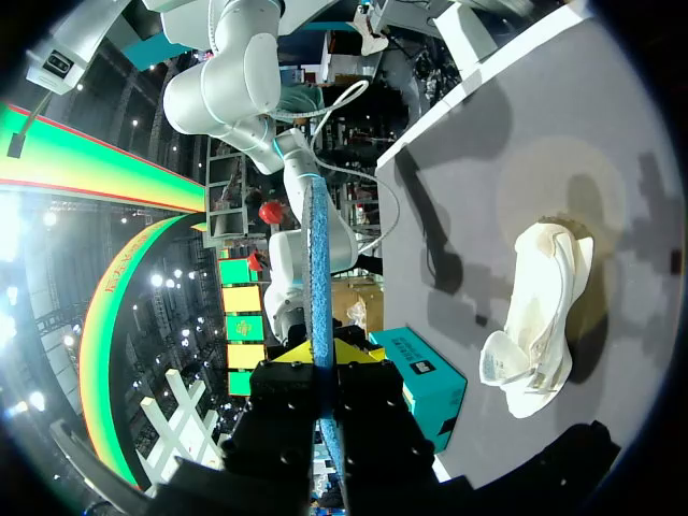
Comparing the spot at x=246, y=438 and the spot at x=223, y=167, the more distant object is the spot at x=223, y=167.
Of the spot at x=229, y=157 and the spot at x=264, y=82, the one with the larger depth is the spot at x=229, y=157.
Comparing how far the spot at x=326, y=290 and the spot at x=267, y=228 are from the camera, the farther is the spot at x=267, y=228.
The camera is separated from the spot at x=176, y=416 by 10.4 ft.
